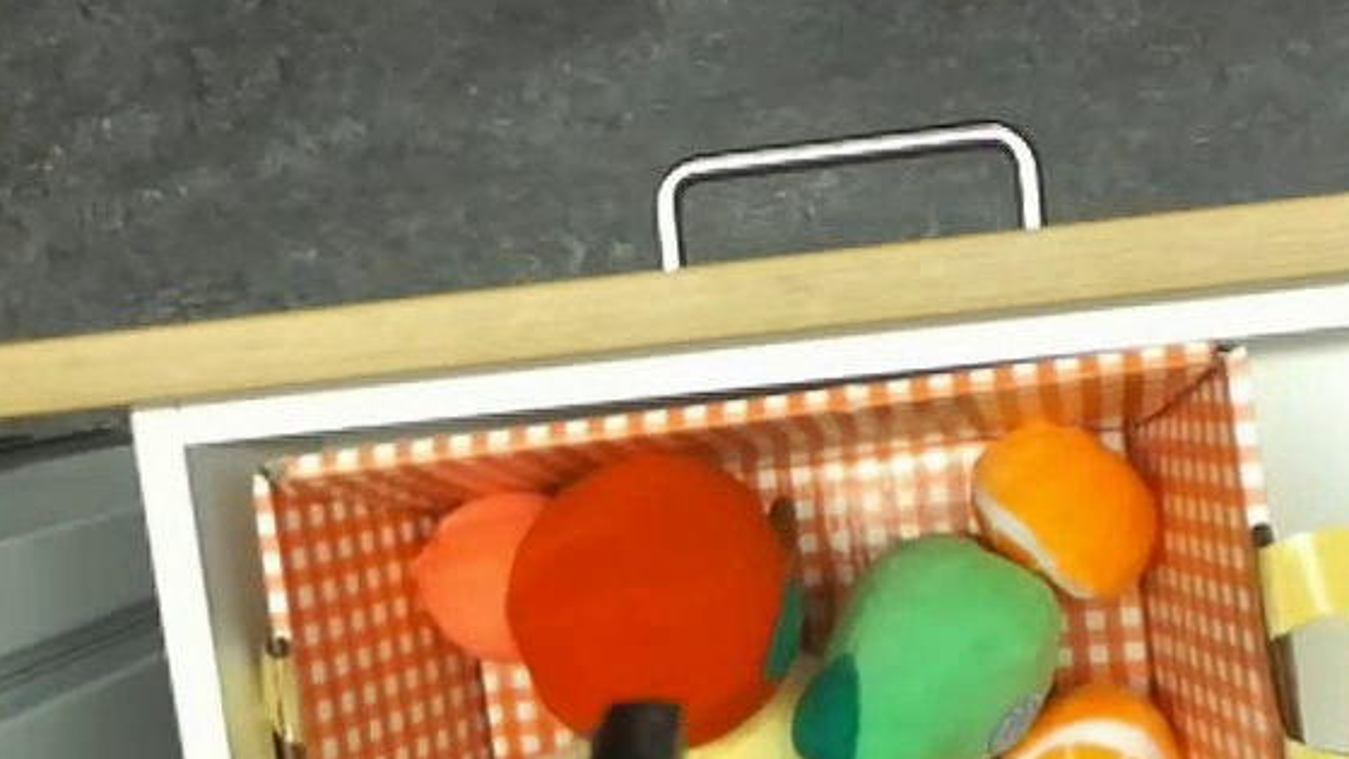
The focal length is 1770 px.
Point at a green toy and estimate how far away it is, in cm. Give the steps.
Pixel: (928, 690)
Edges: (836, 627), (1023, 729)
Apparent span = √((1023 - 836)² + (729 - 627)²) = 213 px
Physical span ≈ 6.0 cm
Depth = focal length × physical span / apparent span = 1770 × 6.0 / 213 = 49.9 cm
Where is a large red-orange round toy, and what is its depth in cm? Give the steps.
Pixel: (649, 557)
Edges: (509, 584), (781, 608)
Apparent span = √((781 - 509)² + (608 - 584)²) = 273 px
Physical span ≈ 7.2 cm
Depth = focal length × physical span / apparent span = 1770 × 7.2 / 273 = 46.7 cm
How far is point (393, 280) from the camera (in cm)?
133.3
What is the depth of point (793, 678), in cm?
51.8
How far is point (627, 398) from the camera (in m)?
0.46
